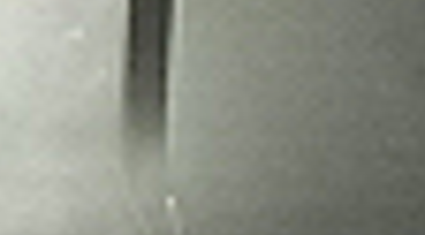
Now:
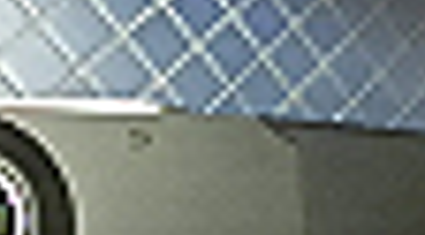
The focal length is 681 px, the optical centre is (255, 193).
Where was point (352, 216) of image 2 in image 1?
out of view
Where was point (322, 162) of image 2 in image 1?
out of view
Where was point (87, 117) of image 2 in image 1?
out of view
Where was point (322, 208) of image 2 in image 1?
out of view
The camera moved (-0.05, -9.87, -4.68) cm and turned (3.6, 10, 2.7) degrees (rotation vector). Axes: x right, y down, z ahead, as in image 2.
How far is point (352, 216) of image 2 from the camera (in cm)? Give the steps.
In image 1: out of view, so can't triangulate
Depth ≈ 43.5 cm
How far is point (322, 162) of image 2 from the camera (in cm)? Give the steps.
In image 1: out of view, so can't triangulate
Depth ≈ 43.7 cm
